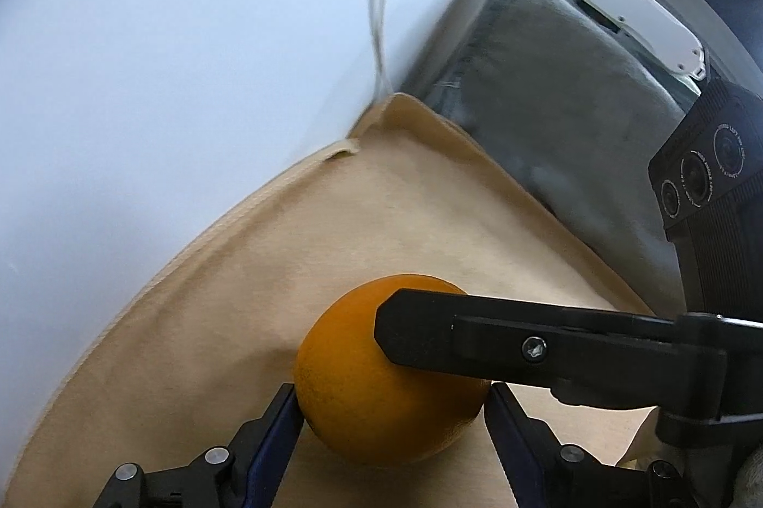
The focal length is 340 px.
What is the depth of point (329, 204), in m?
0.204
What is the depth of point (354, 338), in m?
0.093
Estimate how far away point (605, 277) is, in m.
0.298
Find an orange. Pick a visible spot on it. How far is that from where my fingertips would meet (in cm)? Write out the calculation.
Where the fingertips would meet: pixel (393, 386), depth ≈ 13.1 cm
Orange: pixel (378, 412), depth ≈ 8.6 cm
Ahead = object depth - fingertip depth = 8.6 - 13.1 = -4.5 cm
Right of the fingertips ≈ -0.4 cm
Down from the fingertips ≈ -0.5 cm
Straight-line distance = sqrt(ahead^2 + right^2 + down^2) = sqrt((-4.5)^2 + (-0.4)^2 + (-0.5)^2) = 4.5 cm
